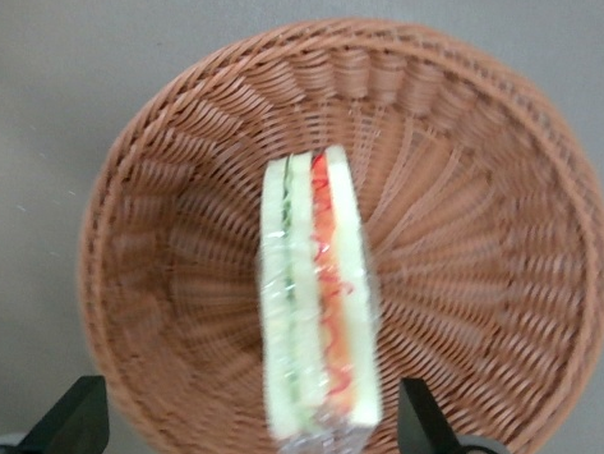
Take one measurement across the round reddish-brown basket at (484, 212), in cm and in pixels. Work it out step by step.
Real size ≈ 28.8 cm
Edges: (98, 366), (587, 165)
Apparent size = √((587 − 98)² + (366 − 165)²) = 529 px
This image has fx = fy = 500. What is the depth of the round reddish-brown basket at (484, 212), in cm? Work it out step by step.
Depth = focal length × real size / apparent size = 500 × 28.8 / 529 = 27.2 cm
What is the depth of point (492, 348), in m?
0.317
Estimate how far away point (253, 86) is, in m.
0.267
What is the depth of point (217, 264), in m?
0.314
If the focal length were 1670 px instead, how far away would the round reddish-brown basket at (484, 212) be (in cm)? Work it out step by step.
Depth = focal length × real size / apparent size = 1670 × 28.8 / 529 = 90.9 cm
